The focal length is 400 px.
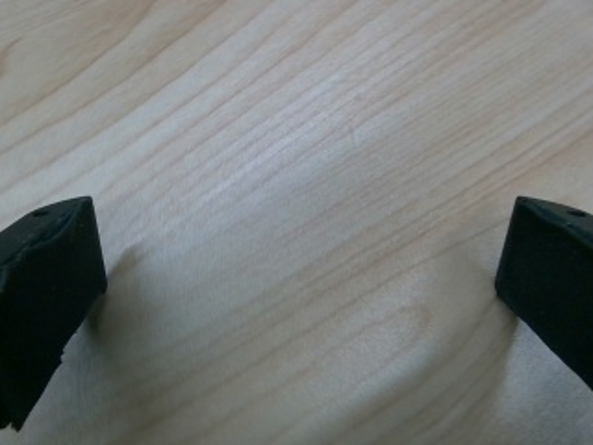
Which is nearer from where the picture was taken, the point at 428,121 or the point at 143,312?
the point at 143,312

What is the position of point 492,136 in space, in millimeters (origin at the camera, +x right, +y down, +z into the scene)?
(54, -24, 114)

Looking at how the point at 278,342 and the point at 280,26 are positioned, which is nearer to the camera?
the point at 278,342

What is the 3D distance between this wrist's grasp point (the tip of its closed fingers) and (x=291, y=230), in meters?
0.014

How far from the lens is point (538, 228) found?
3.04 inches

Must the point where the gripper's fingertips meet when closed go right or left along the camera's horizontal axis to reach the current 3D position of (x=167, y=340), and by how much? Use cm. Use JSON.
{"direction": "left", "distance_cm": 3.2}

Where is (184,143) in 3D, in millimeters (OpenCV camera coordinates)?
(-30, -21, 107)

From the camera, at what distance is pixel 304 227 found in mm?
101

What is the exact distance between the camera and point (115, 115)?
10.8 cm

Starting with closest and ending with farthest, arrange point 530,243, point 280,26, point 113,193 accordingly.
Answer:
1. point 530,243
2. point 113,193
3. point 280,26

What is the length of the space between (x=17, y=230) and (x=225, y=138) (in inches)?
2.23

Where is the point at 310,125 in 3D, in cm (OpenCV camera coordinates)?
(0.4, -2.7, 11.1)

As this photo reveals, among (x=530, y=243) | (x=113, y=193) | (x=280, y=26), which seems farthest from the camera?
(x=280, y=26)

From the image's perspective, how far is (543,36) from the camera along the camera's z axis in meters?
0.129

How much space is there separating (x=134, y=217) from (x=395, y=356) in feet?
0.232

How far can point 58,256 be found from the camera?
0.220 feet

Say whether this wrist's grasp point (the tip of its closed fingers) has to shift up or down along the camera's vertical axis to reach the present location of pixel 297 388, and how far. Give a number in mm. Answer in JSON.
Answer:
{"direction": "down", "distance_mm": 30}

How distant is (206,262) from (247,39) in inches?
2.77

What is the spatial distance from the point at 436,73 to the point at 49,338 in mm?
118

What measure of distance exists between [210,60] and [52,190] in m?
0.058

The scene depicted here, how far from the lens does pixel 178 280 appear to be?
0.094 m

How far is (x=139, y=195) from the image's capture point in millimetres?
101

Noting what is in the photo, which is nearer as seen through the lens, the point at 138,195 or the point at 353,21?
the point at 138,195

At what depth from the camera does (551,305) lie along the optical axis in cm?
7.6

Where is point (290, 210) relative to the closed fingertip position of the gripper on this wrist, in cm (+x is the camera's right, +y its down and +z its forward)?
(-0.5, -1.0, -1.1)

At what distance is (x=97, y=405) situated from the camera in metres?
0.083
